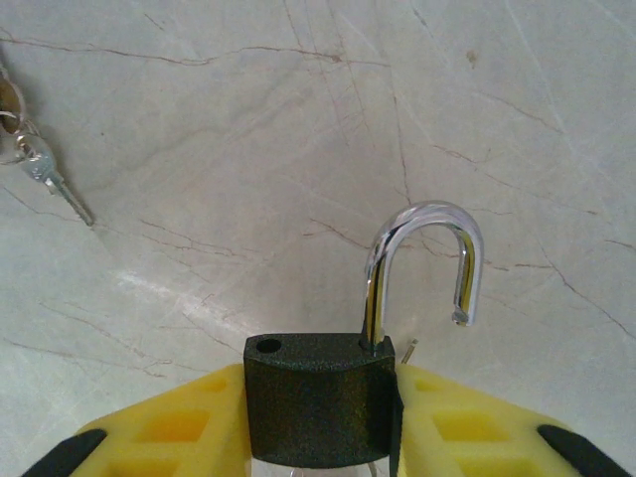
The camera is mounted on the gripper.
the depth at the point at (405,396)? A rough figure will do. Tell me briefly. -> About 3 inches from the camera.
the depth at the point at (100,281)? A rough figure will do. Tell me briefly. -> About 5 inches from the camera.
the depth at the point at (173,267)? A rough figure will do. Tell me briefly. -> About 5 inches from the camera.
the depth at the point at (82,293)? A rough figure will do. Tell me briefly. -> About 5 inches from the camera.
the depth at the point at (439,390)? A rough figure will do. Tell me briefly. -> About 3 inches from the camera.
the depth at the point at (216,356)? A rough figure will do. Tell me briefly. -> About 5 inches from the camera.
